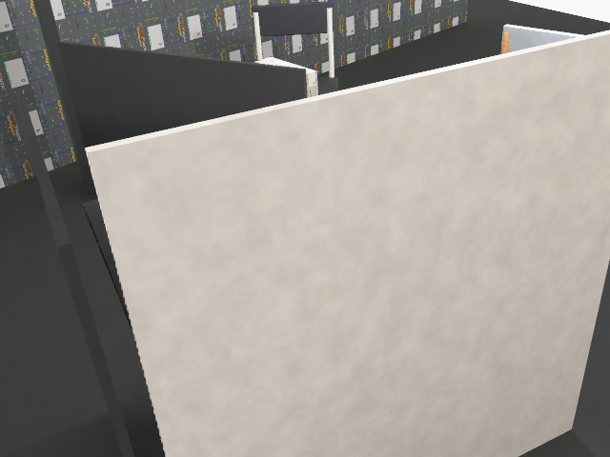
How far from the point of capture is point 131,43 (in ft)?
12.45

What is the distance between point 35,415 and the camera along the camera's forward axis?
2.05 m

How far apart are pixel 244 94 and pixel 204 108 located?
0.329 ft

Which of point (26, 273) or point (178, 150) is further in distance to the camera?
point (26, 273)

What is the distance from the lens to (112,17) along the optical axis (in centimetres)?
366.2

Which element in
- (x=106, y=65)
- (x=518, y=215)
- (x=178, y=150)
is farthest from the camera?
(x=518, y=215)

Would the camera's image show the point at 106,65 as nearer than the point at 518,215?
Yes

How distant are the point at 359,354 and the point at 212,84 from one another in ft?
2.02

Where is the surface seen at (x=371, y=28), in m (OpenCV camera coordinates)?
(0.547, -1.657, 5.219)

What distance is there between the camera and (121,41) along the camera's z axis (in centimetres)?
374.7

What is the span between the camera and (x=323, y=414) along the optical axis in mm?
1340

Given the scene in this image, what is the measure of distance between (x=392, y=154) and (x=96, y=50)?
602 millimetres

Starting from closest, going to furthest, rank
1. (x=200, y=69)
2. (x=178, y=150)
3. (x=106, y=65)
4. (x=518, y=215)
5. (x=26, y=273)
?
1. (x=178, y=150)
2. (x=200, y=69)
3. (x=106, y=65)
4. (x=518, y=215)
5. (x=26, y=273)

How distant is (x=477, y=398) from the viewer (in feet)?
5.17

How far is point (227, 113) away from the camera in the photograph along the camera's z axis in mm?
1120

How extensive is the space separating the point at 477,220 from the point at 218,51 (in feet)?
10.90

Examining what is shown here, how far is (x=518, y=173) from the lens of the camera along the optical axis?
127.7cm

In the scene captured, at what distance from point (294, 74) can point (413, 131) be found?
24.1 cm

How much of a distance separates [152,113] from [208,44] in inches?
123.60

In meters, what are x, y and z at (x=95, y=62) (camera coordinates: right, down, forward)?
(-0.407, -0.324, 1.231)

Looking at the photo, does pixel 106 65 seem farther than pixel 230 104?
Yes

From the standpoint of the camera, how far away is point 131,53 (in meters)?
1.17

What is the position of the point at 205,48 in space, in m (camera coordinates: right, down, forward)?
(-0.657, -1.192, 4.168)
